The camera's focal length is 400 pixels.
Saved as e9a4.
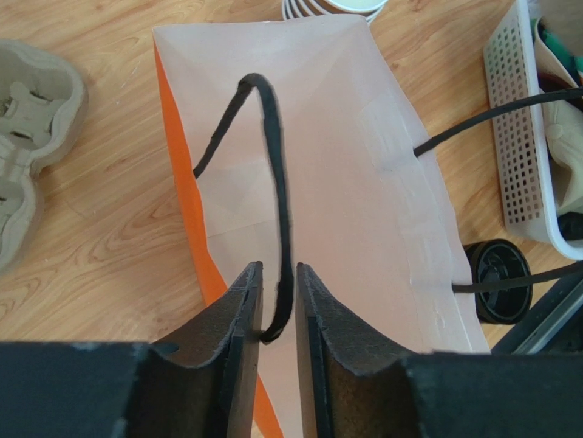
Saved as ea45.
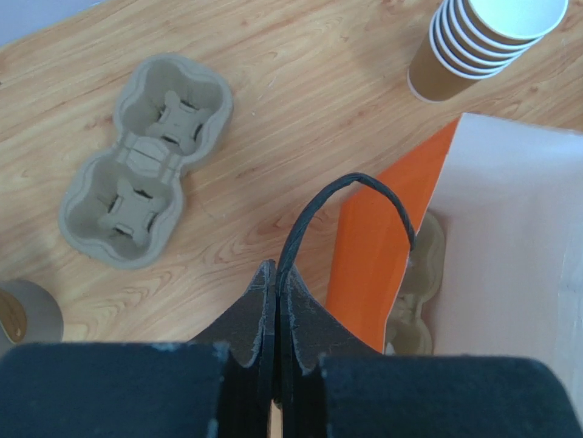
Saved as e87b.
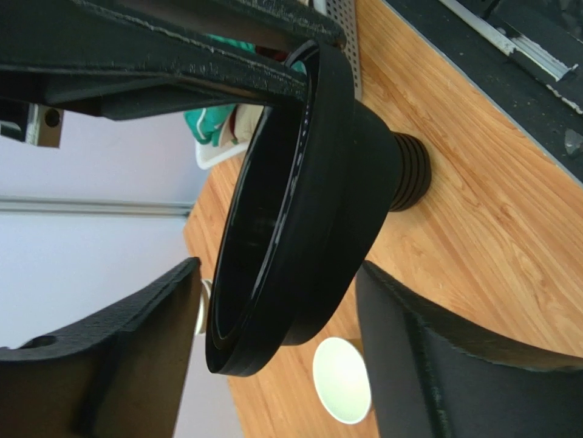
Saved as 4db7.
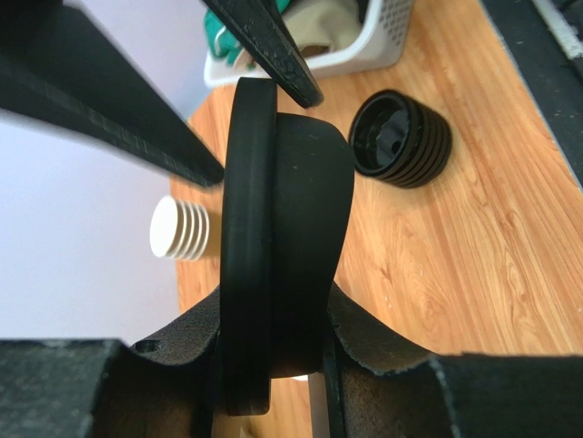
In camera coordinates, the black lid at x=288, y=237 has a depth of 0.079 metres.
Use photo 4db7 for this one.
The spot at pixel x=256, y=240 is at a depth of 0.073 metres.
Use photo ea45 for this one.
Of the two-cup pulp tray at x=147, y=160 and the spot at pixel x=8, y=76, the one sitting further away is the spot at pixel x=8, y=76.
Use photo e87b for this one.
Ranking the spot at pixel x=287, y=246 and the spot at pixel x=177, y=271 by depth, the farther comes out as the spot at pixel x=177, y=271.
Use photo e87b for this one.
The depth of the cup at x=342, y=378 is 0.462 metres.
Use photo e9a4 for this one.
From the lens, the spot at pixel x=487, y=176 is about 0.544 metres away.
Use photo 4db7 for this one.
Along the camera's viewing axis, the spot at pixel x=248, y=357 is 0.078 metres out.
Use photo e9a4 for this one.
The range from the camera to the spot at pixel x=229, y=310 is 0.094 metres.
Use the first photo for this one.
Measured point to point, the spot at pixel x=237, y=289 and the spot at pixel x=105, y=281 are 0.342 metres apart.
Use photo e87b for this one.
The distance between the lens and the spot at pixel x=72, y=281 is 0.799 metres.
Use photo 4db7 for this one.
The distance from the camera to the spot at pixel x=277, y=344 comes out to 0.087 metres.
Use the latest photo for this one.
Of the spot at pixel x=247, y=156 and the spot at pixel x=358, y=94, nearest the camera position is the spot at pixel x=247, y=156.
